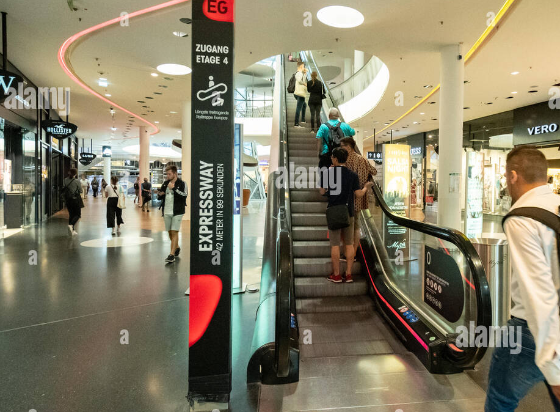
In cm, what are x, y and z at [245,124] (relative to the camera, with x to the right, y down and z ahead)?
(-198, -494, 2273)

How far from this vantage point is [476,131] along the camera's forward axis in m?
18.4

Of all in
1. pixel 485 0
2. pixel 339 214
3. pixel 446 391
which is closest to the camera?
pixel 446 391

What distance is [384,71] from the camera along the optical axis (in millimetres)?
11672

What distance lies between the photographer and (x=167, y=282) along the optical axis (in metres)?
5.91

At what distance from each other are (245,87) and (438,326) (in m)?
23.3

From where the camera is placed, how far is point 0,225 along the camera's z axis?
10.7 meters

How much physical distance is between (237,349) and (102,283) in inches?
125

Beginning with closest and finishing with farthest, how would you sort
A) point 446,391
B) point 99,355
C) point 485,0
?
1. point 446,391
2. point 99,355
3. point 485,0

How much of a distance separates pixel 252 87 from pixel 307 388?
23.7 m

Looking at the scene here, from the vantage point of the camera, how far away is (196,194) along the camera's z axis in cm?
260

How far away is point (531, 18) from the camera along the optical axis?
6.35 meters

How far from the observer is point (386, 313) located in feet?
13.4

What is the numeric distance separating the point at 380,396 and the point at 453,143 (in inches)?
256

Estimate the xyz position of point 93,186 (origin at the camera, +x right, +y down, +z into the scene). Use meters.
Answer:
(-17.22, -1.85, 36.18)

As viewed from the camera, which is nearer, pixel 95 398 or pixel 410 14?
pixel 95 398

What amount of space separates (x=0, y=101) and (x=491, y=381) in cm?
763

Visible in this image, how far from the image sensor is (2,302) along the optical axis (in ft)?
16.3

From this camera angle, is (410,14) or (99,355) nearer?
(99,355)

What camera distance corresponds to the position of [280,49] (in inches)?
333

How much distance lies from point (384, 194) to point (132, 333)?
586 centimetres

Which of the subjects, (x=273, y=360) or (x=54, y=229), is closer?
(x=273, y=360)

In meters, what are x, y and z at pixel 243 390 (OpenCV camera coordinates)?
(-0.27, 1.41, 2.86)
